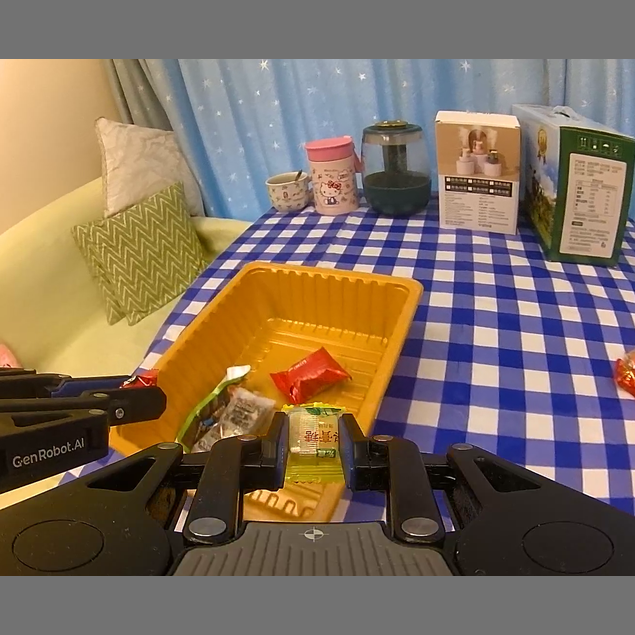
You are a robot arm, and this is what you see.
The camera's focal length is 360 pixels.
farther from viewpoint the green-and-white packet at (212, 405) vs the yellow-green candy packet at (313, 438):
The green-and-white packet.
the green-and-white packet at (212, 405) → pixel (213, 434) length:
32 millimetres.
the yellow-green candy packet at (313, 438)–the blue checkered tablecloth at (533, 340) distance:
332 millimetres.
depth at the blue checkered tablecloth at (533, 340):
354 millimetres.
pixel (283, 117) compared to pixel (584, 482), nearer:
Pixel (584, 482).
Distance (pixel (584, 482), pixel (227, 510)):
307 millimetres.
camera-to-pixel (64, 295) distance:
1072 millimetres.
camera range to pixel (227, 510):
60 millimetres.
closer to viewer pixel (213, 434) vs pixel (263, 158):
Pixel (213, 434).
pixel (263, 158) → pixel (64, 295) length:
849 millimetres.
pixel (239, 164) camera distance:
1206 millimetres.
